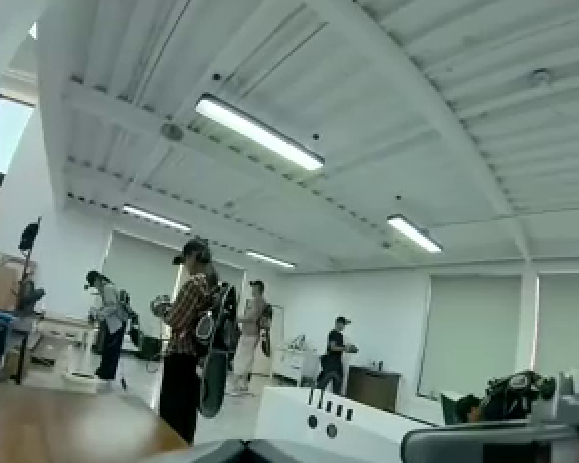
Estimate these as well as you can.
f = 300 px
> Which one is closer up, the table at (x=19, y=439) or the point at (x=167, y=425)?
The table at (x=19, y=439).
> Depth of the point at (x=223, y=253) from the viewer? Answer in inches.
194.3 in.
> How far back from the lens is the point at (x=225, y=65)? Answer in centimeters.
210.5 cm.
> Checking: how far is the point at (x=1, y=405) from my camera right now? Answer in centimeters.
48.1 cm.
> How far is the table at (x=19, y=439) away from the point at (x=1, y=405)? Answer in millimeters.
205 mm.
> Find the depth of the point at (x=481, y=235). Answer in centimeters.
398.7 cm.
